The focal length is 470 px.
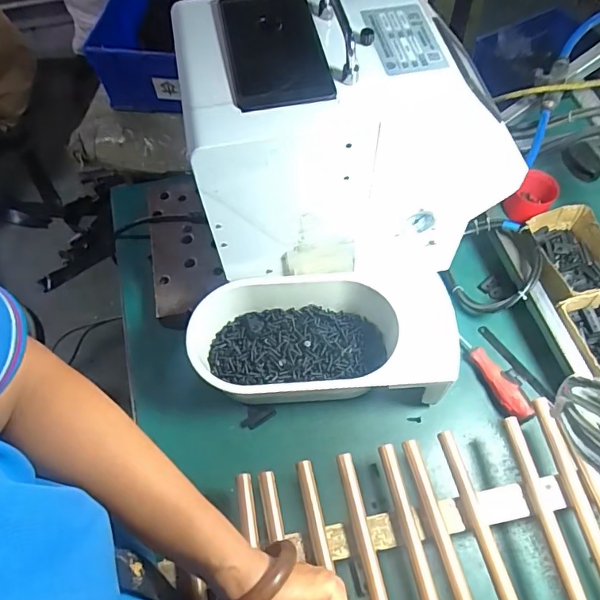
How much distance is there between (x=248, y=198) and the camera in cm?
47.7

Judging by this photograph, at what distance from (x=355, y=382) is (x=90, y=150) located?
3.362 ft

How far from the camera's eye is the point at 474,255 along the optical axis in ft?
2.158

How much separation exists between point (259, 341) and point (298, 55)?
321mm

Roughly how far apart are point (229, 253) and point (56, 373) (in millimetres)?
235

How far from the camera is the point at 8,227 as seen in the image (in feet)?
6.521

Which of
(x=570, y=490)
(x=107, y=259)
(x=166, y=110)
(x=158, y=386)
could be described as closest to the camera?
(x=570, y=490)

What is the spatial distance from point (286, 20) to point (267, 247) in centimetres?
22.5

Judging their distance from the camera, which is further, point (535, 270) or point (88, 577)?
point (535, 270)

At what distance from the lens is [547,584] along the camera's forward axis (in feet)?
1.533

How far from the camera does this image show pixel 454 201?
548 millimetres

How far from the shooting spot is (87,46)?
3.682ft

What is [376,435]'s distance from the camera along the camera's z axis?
56.1 centimetres

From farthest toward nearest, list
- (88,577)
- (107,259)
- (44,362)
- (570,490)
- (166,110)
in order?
(107,259)
(166,110)
(570,490)
(44,362)
(88,577)

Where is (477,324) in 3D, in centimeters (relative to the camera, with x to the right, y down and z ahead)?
(24.2, 3.5, 63.2)

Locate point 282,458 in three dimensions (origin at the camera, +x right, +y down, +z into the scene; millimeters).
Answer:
(-20, 191, 555)

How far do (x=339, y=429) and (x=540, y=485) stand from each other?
0.227 metres

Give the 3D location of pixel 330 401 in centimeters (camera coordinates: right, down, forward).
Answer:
(3.9, 12.8, 57.7)

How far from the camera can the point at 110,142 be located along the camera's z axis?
1.213 m

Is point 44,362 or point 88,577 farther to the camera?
point 44,362

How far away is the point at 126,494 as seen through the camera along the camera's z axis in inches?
13.88

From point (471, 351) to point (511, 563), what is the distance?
245 millimetres
